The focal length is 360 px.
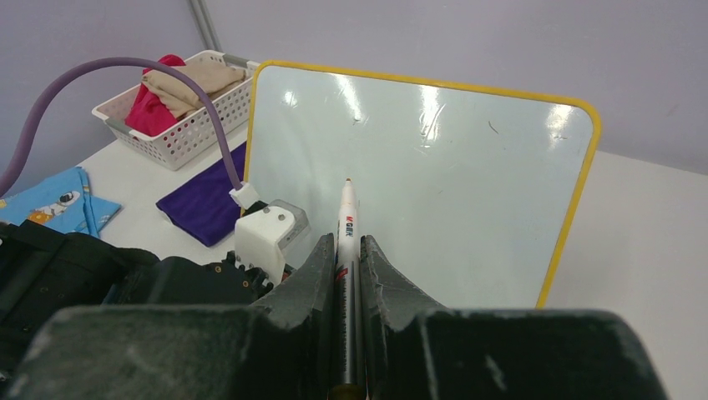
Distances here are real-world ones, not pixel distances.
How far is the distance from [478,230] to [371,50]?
528 millimetres

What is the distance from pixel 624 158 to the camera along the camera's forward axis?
602mm

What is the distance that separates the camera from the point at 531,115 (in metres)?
0.305

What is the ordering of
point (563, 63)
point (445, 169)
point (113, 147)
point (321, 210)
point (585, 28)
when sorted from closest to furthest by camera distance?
point (445, 169), point (321, 210), point (585, 28), point (563, 63), point (113, 147)

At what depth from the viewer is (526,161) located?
0.311m

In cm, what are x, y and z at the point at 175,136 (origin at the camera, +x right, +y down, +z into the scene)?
(-31.6, -11.7, 64.3)

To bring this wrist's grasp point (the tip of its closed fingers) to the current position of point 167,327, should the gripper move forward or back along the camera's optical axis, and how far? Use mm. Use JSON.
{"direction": "back", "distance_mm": 116}

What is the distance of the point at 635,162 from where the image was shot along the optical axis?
0.595 meters

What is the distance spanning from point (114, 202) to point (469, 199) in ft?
1.984

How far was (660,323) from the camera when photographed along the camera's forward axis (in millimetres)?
410

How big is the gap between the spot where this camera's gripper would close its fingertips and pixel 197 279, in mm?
116

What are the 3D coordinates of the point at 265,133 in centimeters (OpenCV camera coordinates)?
(-10.1, -7.9, 41.9)

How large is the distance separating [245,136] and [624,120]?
2.240ft

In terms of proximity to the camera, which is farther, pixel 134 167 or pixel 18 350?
pixel 134 167

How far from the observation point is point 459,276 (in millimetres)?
351

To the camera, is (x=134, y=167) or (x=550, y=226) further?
(x=134, y=167)

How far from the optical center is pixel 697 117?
53.7 centimetres

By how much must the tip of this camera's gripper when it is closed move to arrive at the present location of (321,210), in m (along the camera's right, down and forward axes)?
(-0.033, -0.007, 0.254)

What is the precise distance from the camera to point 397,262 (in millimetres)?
374

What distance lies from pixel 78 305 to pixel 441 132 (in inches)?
12.08

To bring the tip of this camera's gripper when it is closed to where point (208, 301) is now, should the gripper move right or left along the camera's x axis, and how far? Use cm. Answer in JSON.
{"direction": "left", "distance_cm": 8.5}

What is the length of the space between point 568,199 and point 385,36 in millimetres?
524

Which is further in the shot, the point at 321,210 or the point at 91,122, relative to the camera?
the point at 91,122

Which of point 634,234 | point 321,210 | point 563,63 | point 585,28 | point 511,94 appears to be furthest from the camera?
point 563,63

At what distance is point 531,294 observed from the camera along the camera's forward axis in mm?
327

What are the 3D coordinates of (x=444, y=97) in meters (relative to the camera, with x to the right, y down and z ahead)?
(0.085, -0.096, 0.331)

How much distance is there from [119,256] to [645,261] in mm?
589
